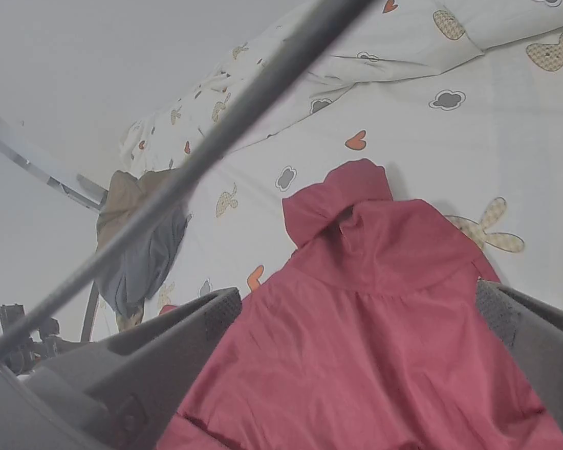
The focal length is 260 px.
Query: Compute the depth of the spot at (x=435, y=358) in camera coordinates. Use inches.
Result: approx. 7.3 inches
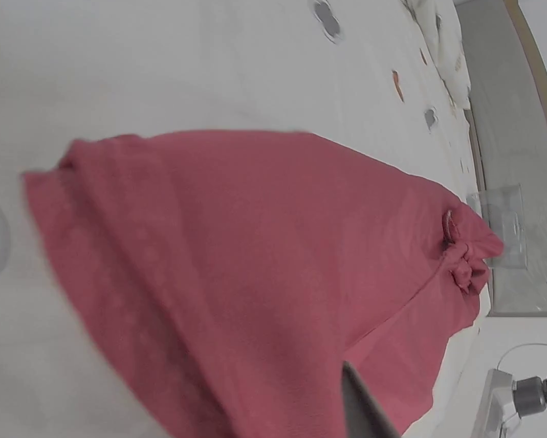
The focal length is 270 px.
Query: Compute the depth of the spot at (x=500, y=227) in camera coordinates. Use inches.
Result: approx. 21.2 inches
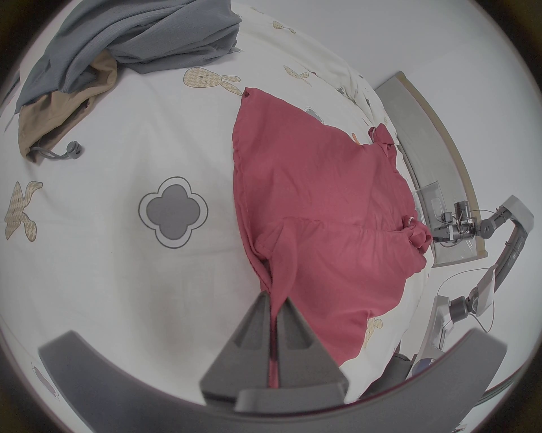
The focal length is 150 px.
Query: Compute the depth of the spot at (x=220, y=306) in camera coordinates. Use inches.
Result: approx. 3.5 inches
